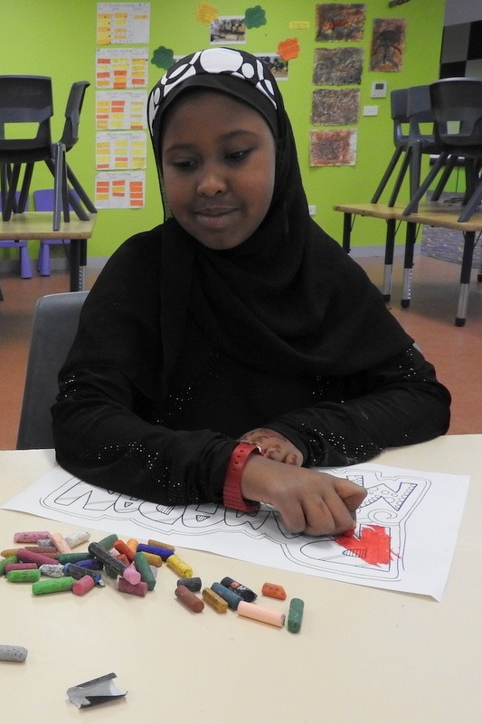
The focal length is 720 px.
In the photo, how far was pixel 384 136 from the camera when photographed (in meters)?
6.70

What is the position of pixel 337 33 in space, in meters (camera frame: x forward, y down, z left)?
(6.31, -2.89, -0.85)

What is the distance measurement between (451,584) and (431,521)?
5.0 inches

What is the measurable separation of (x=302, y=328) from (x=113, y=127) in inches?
211

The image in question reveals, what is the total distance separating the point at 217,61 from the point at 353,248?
6.12 m

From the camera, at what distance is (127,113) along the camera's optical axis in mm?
5922

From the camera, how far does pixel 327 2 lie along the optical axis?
20.4 ft

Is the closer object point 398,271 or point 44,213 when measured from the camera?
point 44,213

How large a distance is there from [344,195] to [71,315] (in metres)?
5.90

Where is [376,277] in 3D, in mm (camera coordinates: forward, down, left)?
(5789, -683, -1096)

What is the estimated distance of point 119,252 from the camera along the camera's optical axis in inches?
41.5

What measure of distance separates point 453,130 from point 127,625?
9.57 meters

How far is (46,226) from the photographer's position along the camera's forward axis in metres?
3.54

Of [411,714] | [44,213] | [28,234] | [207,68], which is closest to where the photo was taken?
[411,714]

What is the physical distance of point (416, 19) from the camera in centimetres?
650

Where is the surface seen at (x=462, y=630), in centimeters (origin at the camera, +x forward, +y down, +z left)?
(57, 21, -18)

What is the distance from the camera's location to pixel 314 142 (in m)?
6.53

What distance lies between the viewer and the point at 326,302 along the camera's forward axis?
41.5 inches

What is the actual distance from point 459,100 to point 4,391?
3.03m

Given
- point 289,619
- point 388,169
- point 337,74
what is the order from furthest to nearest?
point 337,74, point 388,169, point 289,619

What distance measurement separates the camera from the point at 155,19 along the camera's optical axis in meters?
5.80
